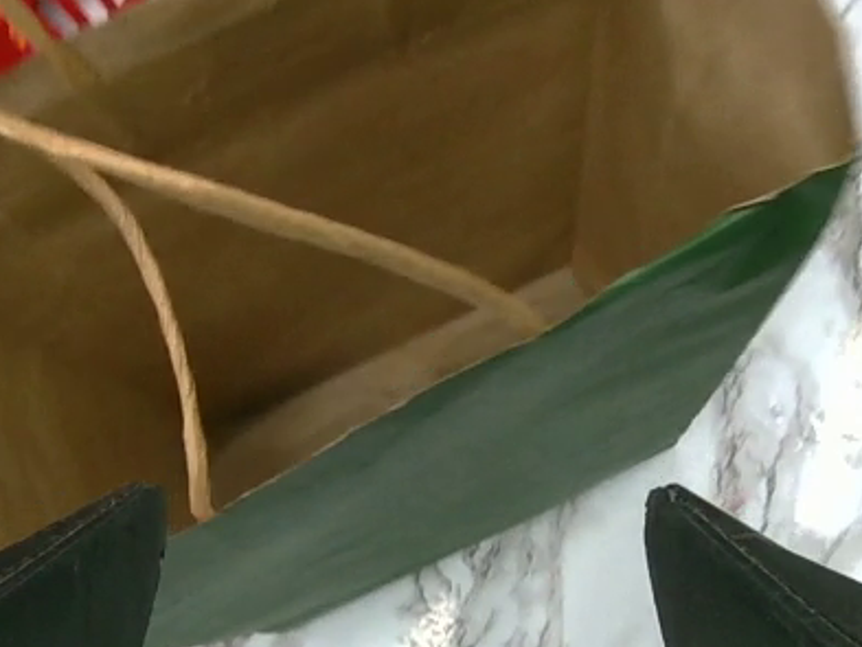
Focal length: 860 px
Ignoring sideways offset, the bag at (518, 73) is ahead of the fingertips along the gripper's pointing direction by 17 centimetres.
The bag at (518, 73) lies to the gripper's right.
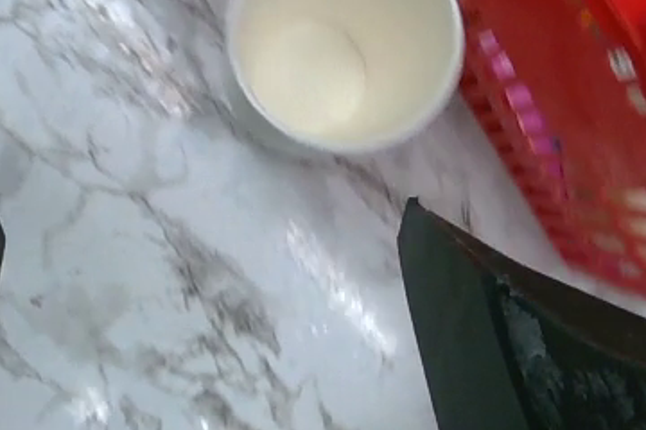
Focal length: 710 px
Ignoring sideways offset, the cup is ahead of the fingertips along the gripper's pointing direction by 17 centimetres.
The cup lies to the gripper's right.
